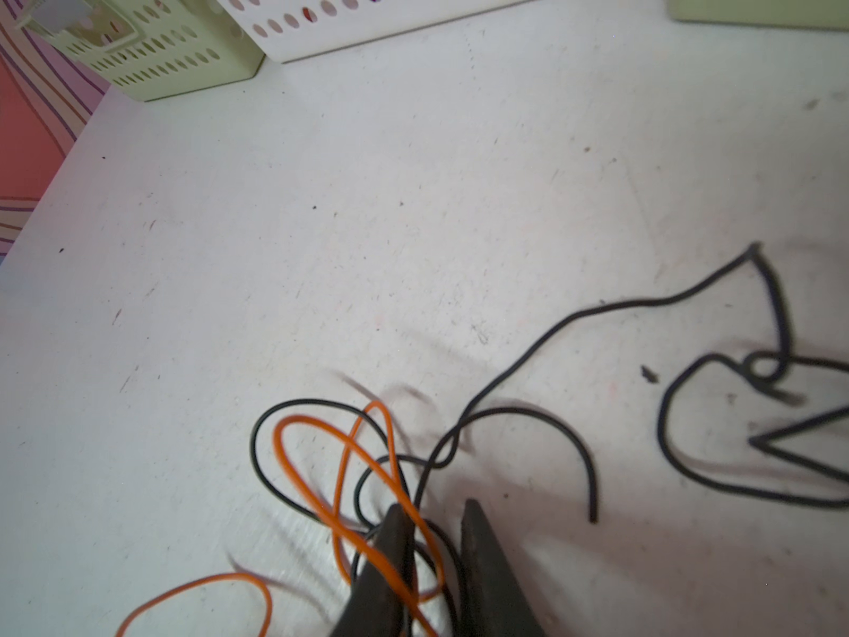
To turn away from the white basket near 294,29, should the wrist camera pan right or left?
right
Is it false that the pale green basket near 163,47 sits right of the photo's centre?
yes
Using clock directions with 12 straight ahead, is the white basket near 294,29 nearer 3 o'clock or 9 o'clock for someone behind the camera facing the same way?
9 o'clock
